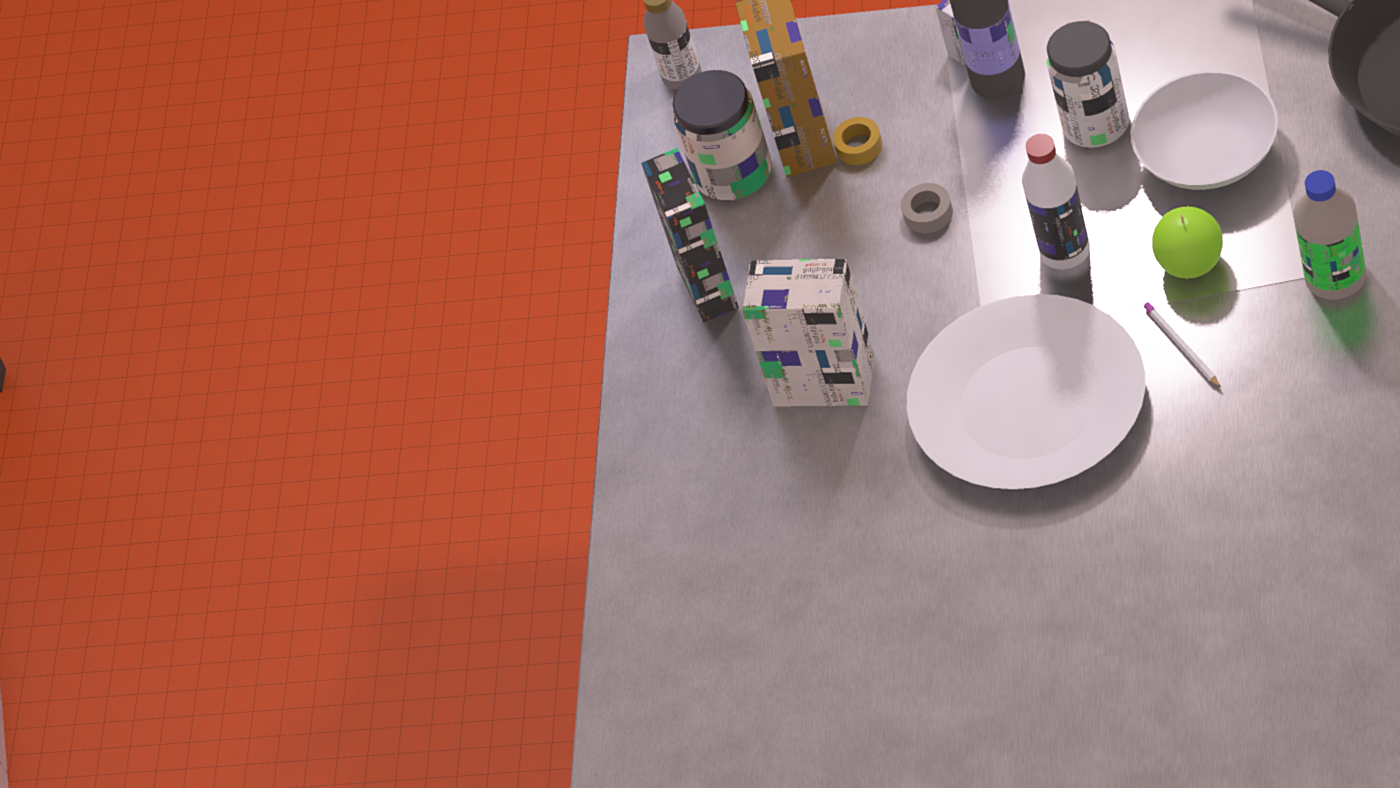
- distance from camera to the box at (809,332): 4.9 m
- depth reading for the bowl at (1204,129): 5.1 m
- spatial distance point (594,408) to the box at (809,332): 1.1 m
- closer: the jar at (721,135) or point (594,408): The jar at (721,135)
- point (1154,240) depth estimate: 5.0 m
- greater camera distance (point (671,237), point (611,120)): Point (611,120)
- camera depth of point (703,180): 5.2 m
